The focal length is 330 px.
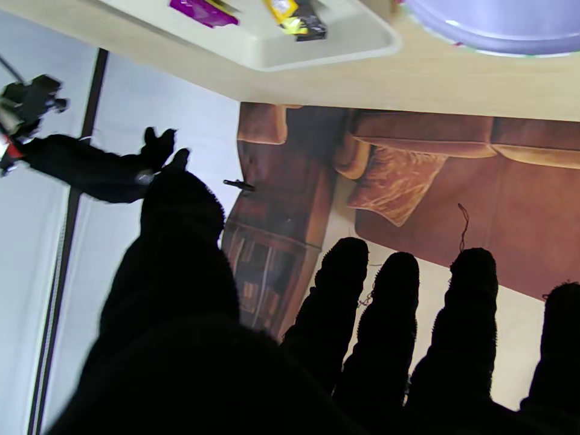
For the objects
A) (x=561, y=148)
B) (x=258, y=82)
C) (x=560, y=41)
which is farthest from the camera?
(x=258, y=82)

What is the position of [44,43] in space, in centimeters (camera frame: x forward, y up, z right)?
(84.1, 40.6, -56.9)

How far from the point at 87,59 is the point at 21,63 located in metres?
0.14

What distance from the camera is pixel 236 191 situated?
3.457 feet

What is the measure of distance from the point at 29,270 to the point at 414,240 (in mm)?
960

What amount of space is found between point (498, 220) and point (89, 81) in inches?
41.49

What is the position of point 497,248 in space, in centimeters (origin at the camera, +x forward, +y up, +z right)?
(66.8, -6.8, 45.3)

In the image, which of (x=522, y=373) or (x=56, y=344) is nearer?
(x=522, y=373)

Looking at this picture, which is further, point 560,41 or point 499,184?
point 499,184

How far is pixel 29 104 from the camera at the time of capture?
14.81 inches

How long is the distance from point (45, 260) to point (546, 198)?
1163 mm

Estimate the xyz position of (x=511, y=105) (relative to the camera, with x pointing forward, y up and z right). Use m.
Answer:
(0.474, 0.175, 0.344)

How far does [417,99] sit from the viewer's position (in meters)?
0.57

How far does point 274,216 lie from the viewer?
978mm

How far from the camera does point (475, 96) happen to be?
48.2 centimetres

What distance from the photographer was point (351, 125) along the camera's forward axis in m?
0.93

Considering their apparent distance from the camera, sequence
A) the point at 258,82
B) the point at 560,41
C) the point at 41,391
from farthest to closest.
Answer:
the point at 41,391
the point at 258,82
the point at 560,41

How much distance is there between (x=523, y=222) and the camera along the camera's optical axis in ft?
2.08

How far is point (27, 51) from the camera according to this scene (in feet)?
2.71

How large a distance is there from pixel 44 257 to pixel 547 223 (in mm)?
1158

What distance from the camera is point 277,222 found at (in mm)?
974

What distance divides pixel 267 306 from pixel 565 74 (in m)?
0.84
